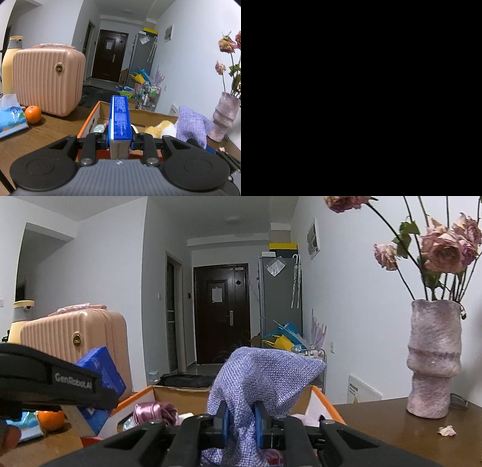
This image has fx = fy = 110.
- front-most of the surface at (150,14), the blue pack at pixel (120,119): blue pack at pixel (120,119)
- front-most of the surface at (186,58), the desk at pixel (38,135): desk at pixel (38,135)
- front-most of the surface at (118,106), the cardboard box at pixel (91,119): surface at (118,106)
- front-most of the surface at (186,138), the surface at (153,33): surface at (186,138)
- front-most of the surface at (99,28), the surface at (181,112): surface at (181,112)
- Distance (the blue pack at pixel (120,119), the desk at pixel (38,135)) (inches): 11.0
